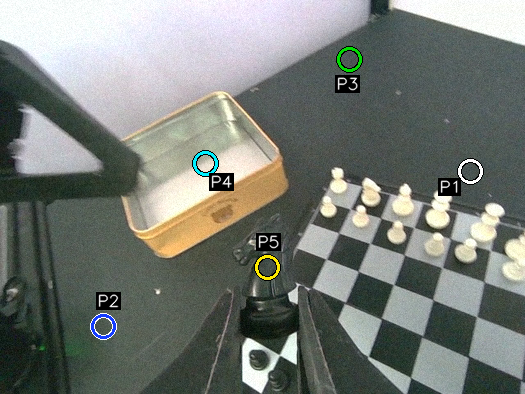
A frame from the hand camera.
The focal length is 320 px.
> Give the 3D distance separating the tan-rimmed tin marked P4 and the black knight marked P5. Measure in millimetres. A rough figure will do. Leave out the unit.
385
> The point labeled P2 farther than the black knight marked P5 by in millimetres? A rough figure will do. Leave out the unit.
252
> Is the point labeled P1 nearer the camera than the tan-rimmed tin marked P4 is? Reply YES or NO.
YES
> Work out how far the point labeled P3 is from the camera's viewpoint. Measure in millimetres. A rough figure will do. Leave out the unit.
540
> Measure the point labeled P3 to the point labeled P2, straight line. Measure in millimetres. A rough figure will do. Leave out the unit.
530
